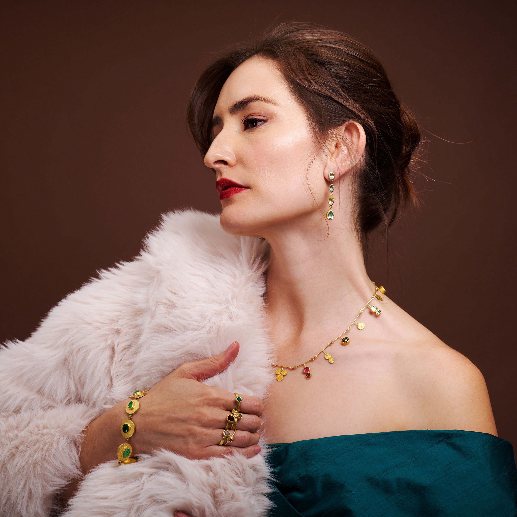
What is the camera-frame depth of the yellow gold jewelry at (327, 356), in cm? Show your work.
Edges: (276, 379), (385, 291)
Real span parallel to the image plane: about 15.1 cm
Span in pixels = sqrt((385 - 276)^2 + (379 - 291)^2) = 140 px
Focal length: about 1290 px
Depth = focal length * real span / span in pixels = 1290 * 15.1 / 140 = 139.1 cm
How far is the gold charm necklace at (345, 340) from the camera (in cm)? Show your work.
Edges: (276, 379), (385, 291)
Real span parallel to the image plane: about 15.2 cm
Span in pixels = sqrt((385 - 276)^2 + (379 - 291)^2) = 140 px
Depth = focal length * real span / span in pixels = 1290 * 15.2 / 140 = 140.1 cm
